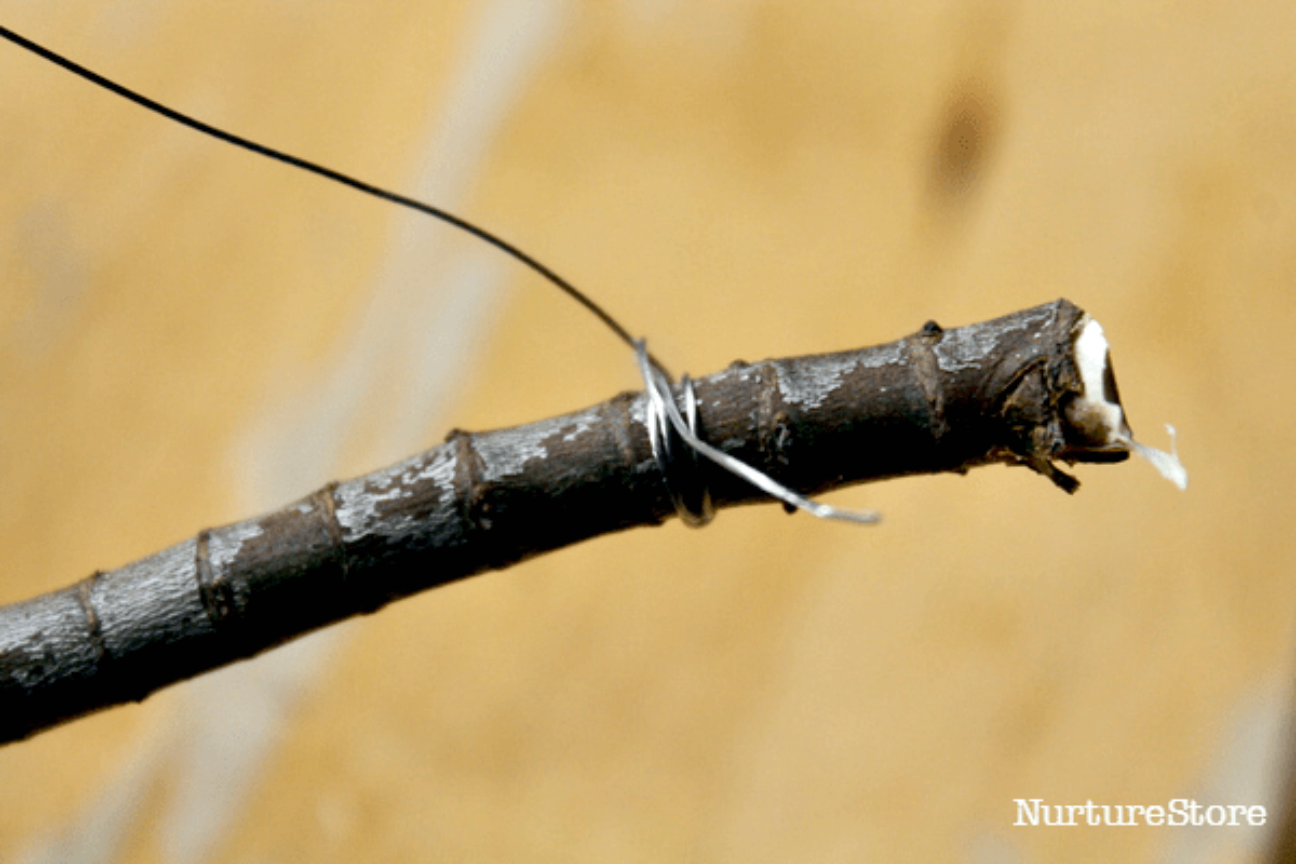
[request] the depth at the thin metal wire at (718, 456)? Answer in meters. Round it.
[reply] 0.09 m.
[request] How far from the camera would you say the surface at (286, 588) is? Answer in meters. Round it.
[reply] 0.10 m.
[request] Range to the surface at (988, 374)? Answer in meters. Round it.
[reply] 0.09 m.
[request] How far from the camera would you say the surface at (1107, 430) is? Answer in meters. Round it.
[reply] 0.09 m.
